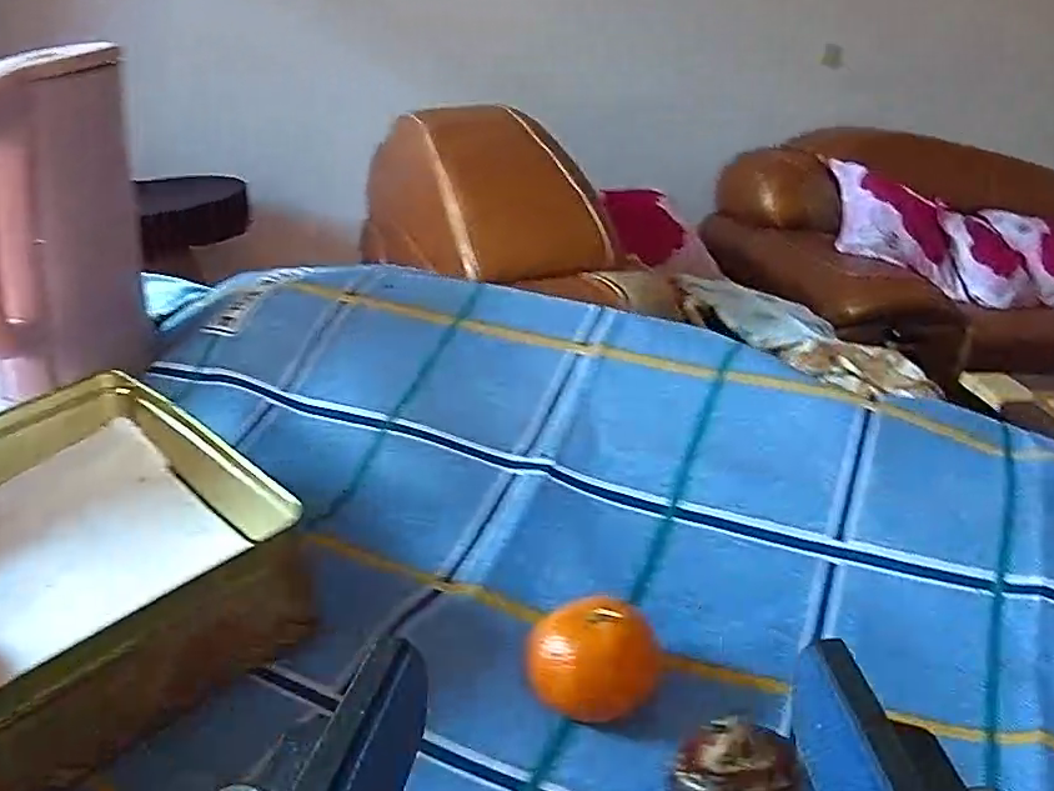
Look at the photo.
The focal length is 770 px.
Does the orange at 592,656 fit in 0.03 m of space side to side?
no

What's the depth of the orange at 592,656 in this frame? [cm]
roughly 25.0 cm

